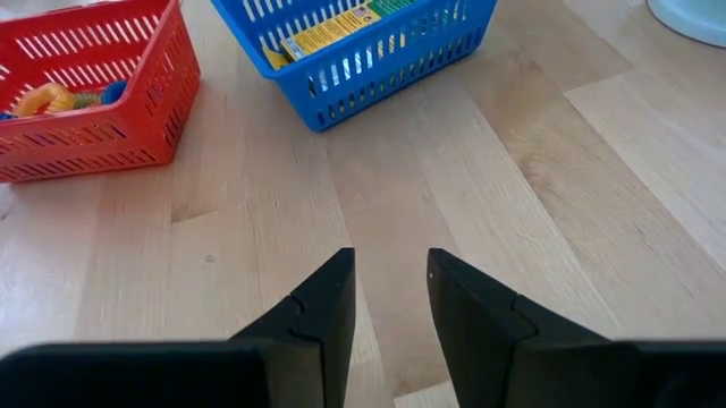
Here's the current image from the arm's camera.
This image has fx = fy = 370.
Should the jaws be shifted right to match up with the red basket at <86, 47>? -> no
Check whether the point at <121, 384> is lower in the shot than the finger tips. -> yes
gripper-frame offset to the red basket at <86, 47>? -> left 208 mm, up 68 mm, forward 187 mm
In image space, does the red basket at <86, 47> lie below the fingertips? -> no
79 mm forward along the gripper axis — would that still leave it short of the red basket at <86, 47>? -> yes
